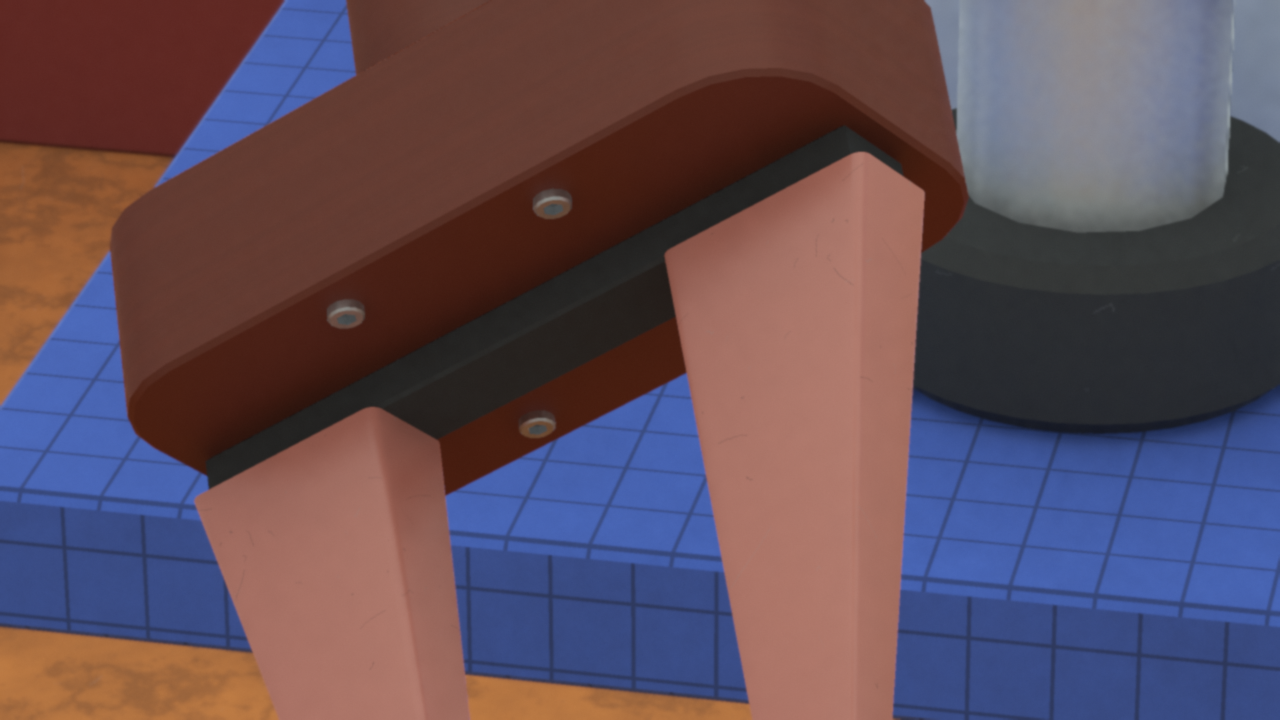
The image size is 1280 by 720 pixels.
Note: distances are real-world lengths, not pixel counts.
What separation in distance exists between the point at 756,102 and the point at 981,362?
36.1cm

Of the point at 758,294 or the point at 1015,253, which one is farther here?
the point at 1015,253

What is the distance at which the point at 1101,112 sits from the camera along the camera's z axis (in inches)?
41.71

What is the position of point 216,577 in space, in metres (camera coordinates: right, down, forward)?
(-0.078, 0.040, 1.052)

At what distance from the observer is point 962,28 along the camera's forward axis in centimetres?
107.6

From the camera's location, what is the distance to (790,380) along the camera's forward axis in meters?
0.708

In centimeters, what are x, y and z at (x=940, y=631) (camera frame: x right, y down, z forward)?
(5.4, 4.9, 102.4)

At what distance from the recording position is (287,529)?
29.54 inches

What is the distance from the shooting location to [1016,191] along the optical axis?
107.2 centimetres

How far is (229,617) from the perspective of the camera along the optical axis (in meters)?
1.055

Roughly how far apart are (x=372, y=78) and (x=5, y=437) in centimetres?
34.6

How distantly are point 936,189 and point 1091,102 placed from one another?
0.329 meters

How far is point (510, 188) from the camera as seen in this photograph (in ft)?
2.364

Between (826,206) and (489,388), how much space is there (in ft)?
0.199

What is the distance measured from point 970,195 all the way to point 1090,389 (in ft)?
0.155

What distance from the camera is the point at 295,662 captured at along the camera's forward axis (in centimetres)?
74.2

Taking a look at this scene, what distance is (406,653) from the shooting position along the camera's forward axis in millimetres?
731

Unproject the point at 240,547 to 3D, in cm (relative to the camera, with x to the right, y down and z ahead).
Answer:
(-5.3, 2.5, 75.4)

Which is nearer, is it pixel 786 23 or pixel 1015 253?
pixel 786 23

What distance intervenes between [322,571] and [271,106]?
47.6cm
